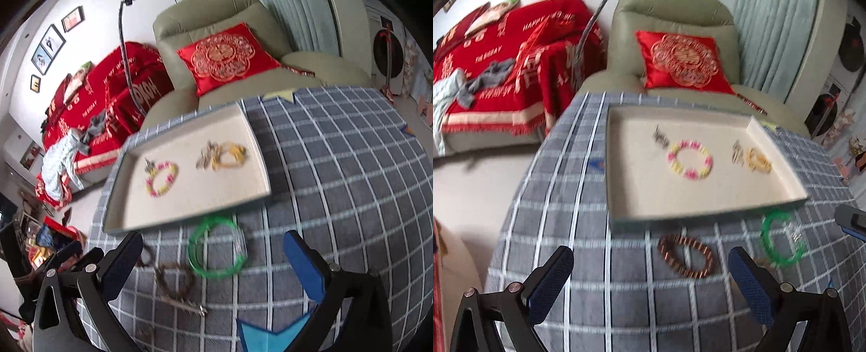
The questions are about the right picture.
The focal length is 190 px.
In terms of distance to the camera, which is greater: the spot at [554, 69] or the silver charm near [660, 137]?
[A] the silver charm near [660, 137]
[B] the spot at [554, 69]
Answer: [B]
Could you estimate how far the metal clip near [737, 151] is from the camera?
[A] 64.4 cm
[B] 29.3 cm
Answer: [B]
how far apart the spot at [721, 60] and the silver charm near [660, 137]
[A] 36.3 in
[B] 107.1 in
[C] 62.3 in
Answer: [A]
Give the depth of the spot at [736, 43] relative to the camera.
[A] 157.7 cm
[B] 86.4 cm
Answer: [B]
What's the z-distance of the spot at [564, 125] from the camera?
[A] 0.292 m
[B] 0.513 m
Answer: [A]
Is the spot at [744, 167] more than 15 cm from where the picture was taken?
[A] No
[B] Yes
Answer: [B]
